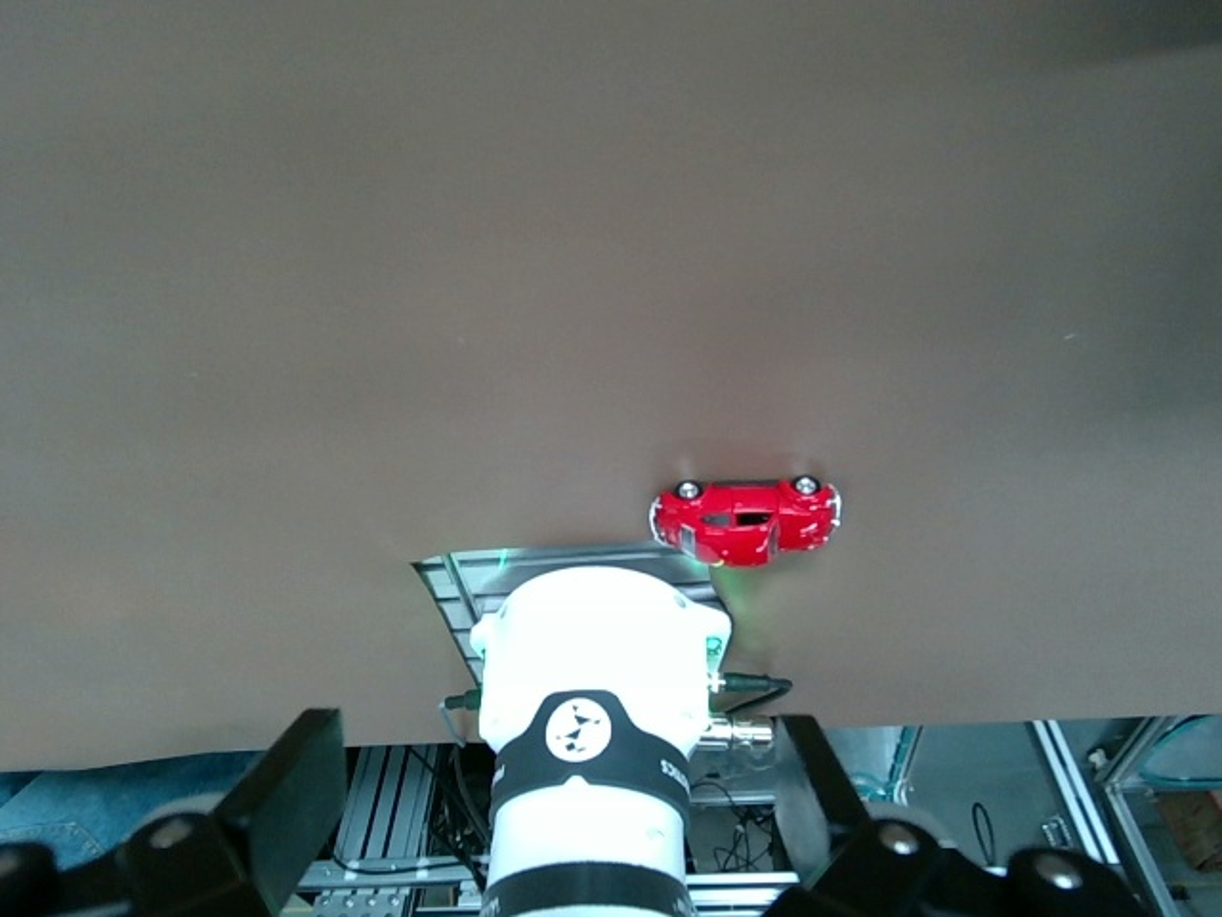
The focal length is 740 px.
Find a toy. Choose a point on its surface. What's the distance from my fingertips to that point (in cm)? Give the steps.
Where the fingertips would meet: at (567, 730), depth ≈ 16.4 cm
Toy: at (739, 524), depth ≈ 42.8 cm
Ahead = object depth - fingertip depth = 42.8 - 16.4 = 26.4 cm
Right of the fingertips ≈ 8.2 cm
Down from the fingertips ≈ -2.3 cm
Distance = sqrt(ahead^2 + right^2 + down^2) = sqrt(26.4^2 + 8.2^2 + (-2.3)^2) = 27.7 cm
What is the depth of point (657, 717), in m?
0.449
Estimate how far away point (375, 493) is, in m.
0.461
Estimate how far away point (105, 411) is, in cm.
41.8
